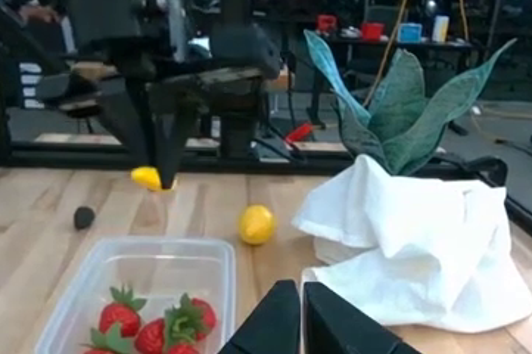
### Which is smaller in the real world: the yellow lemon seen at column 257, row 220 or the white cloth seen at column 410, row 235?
The yellow lemon.

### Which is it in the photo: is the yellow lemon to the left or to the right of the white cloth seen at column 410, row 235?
Left.

